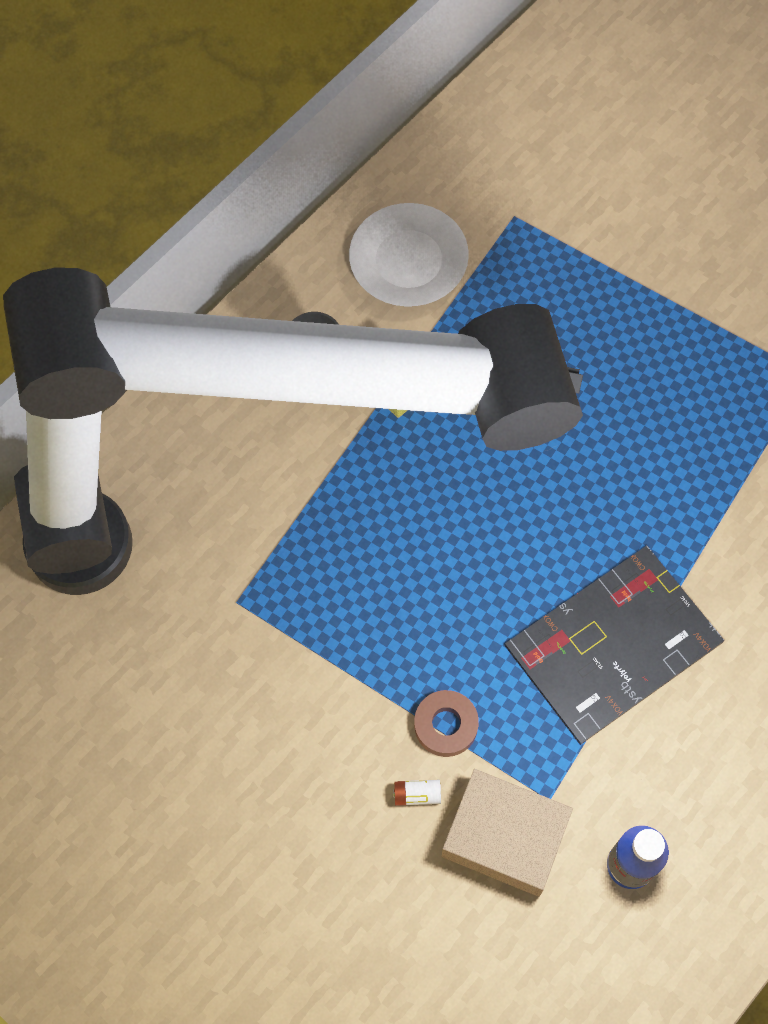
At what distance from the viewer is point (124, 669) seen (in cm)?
170.5

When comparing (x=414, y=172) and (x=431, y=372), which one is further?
(x=414, y=172)

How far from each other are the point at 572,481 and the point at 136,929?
707 mm

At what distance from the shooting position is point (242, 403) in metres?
1.826

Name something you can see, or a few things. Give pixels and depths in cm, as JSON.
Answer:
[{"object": "bottle", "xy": [637, 857], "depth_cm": 150.4}, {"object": "plate", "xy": [408, 254], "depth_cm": 189.5}]

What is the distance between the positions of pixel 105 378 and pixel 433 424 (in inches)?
23.16

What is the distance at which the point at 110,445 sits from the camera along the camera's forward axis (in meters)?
1.808

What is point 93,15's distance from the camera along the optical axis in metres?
3.071

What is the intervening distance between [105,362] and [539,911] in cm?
75.2

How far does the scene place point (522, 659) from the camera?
1690mm

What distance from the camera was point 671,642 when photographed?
1694mm

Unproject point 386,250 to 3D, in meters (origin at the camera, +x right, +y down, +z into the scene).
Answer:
(0.003, -0.330, 1.898)

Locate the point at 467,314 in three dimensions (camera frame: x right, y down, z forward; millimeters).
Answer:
(104, -245, 1864)

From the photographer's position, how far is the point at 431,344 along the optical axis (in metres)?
1.333

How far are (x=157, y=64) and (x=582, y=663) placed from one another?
6.043 ft

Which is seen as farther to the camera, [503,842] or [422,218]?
[422,218]

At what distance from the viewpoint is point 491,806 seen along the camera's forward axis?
158.7 centimetres

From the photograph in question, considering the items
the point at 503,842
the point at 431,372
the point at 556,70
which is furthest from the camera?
the point at 556,70
